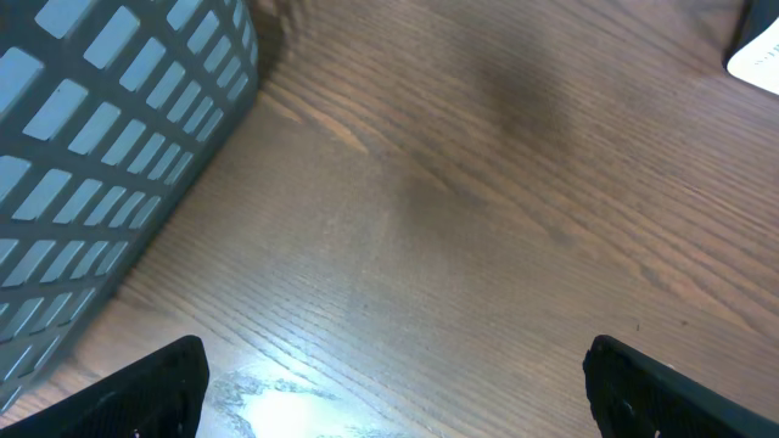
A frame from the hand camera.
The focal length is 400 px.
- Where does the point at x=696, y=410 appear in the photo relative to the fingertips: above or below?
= Below.
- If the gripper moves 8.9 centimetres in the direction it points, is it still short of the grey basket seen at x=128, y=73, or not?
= Yes.
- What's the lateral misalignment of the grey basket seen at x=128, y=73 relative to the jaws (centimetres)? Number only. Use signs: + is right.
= -11.9
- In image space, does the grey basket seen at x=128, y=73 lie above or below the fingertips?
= Above.
